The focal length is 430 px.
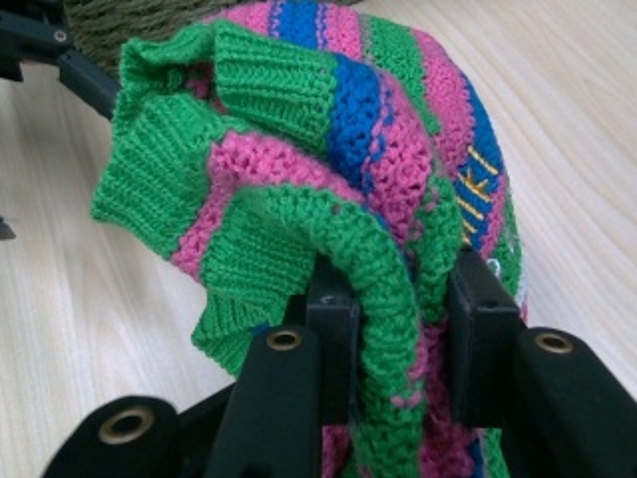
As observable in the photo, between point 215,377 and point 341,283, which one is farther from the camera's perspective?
point 215,377

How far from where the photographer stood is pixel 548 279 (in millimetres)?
238

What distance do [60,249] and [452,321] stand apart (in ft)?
0.89

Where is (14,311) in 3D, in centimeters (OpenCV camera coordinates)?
(-17.6, 4.2, 26.3)

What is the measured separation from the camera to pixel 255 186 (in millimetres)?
82

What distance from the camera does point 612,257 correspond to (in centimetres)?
23.9

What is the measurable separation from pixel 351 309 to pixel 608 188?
259 mm

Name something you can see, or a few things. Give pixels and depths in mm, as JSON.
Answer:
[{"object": "garment", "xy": [327, 130], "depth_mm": 82}, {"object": "knit", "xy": [397, 307], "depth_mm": 74}]

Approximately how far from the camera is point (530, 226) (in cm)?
25.2

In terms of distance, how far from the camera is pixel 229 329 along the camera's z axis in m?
0.12

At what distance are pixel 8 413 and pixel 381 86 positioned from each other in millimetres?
265

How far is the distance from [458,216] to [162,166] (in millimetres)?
62

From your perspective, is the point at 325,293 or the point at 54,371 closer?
the point at 325,293

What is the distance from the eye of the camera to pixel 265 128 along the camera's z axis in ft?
0.29

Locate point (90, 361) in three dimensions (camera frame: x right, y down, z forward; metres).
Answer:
(-0.125, 0.067, 0.246)

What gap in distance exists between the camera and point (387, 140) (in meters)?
0.08

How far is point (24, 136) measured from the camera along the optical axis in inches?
12.45

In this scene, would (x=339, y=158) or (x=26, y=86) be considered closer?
(x=339, y=158)
